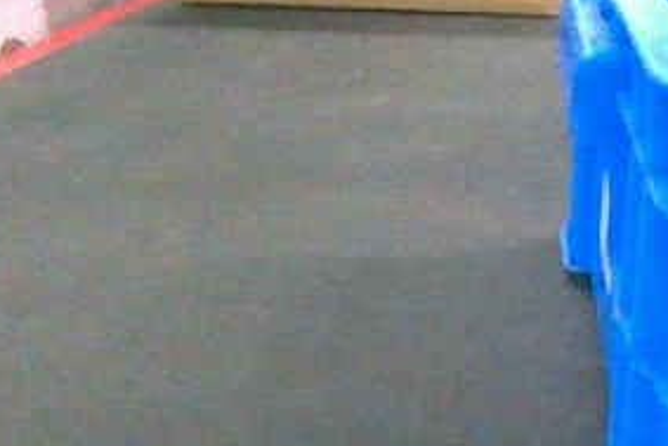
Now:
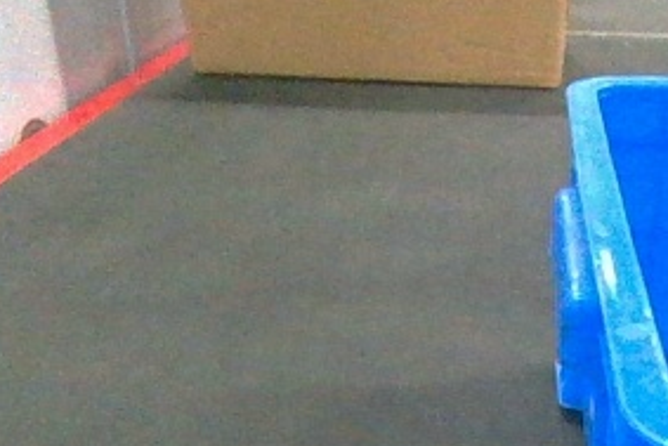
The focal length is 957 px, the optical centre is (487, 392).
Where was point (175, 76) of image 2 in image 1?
[163, 5]
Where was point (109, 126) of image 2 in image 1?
[91, 43]
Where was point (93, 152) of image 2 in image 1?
[72, 63]
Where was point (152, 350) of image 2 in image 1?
[126, 227]
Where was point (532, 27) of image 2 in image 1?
out of view
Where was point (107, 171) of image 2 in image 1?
[87, 79]
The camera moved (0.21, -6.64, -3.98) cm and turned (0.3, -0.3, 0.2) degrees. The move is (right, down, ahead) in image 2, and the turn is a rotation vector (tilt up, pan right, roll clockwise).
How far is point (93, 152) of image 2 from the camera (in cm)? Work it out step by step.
Match in image 1: (72, 63)
Lens distortion: small
Without the rotation = (72, 63) rotated by (-0.3, 0.3, -0.2) degrees = (78, 71)
Shift in y = 71 - 152 = -81 px
Pixels from centre = 71 - 392 = -321 px
Depth = (focal length * move down - pixels from centre * move ahead) / shift = (957 * (-6.64) - (-321) * (-3.98)) / (-81) = (-6354.48 - 1277.58) / (-81) = -7632.06 / (-81) = 94.2 cm
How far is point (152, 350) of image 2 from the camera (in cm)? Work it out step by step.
Match in image 1: (126, 227)
Lens distortion: small
Without the rotation = (126, 227) rotated by (-0.3, 0.3, -0.2) degrees = (131, 234)
Shift in y = 234 - 350 = -116 px
Pixels from centre = 234 - 392 = -158 px
Depth = (focal length * move down - pixels from centre * move ahead) / shift = (957 * (-6.64) - (-158) * (-3.98)) / (-116) = (-6354.48 - 628.84) / (-116) = -6983.32 / (-116) = 60.2 cm
